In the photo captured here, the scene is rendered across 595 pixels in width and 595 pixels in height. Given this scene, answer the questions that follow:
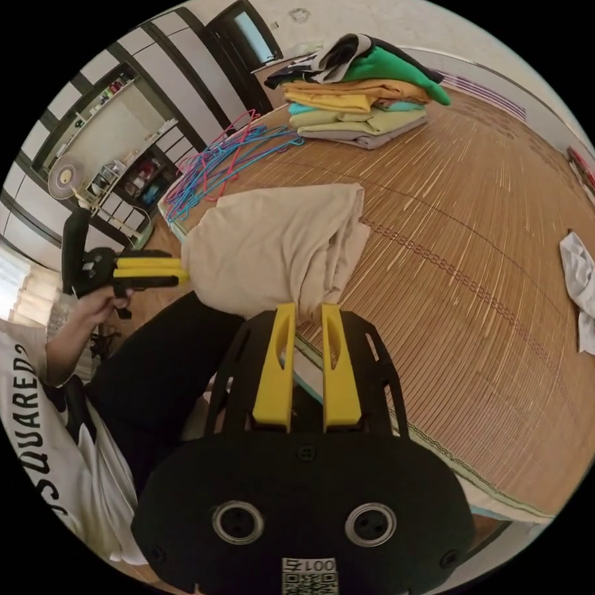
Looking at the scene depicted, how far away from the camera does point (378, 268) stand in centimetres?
24.6

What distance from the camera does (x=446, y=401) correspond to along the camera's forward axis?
15.6cm

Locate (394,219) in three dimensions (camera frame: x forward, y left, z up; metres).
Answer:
(0.270, -0.162, 0.133)

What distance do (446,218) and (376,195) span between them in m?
0.137

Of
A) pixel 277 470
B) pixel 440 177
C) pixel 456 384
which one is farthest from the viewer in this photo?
pixel 440 177

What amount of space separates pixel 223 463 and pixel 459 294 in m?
0.300

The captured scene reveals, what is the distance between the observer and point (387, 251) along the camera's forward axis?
9.93 inches

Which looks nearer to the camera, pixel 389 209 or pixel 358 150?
pixel 389 209

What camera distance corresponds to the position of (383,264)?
24.7cm

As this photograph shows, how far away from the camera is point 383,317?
0.720 ft

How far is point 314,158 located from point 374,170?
17.0cm

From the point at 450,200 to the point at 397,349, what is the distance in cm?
30.9

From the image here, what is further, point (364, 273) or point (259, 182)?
point (259, 182)

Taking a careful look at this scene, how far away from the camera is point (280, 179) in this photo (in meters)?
0.410

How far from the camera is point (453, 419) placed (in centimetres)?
14.4

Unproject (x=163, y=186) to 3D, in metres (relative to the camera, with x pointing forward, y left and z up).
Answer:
(2.398, 2.343, 1.961)

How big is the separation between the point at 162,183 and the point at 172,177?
0.215m

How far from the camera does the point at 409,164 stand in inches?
12.35

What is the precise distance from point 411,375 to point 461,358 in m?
0.074

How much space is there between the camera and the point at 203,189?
527mm

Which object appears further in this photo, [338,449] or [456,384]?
[456,384]

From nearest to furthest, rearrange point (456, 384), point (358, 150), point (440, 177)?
point (456, 384) → point (440, 177) → point (358, 150)

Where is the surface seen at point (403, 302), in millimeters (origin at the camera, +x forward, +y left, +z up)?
(219, -139, -5)
